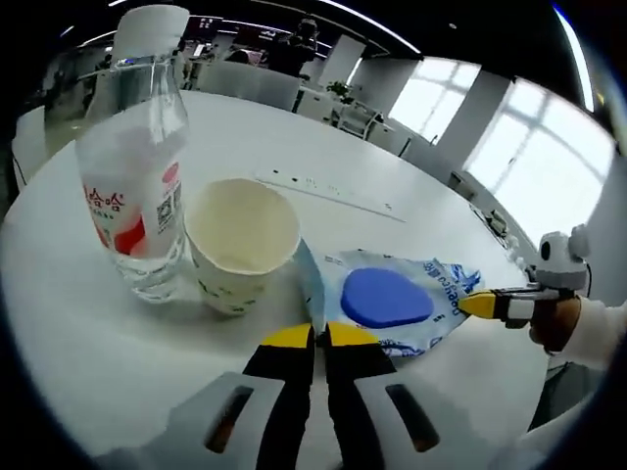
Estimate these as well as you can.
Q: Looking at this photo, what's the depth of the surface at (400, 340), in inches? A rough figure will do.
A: The surface at (400, 340) sits about 6 in away.
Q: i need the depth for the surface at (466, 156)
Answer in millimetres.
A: Roughly 2108 mm.
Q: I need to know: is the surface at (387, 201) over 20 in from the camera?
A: no
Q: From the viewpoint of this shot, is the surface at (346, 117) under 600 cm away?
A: yes
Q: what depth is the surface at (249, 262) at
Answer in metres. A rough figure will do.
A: Maybe 0.16 m.
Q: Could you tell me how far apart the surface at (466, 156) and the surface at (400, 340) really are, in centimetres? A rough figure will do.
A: It comes to 294 cm.
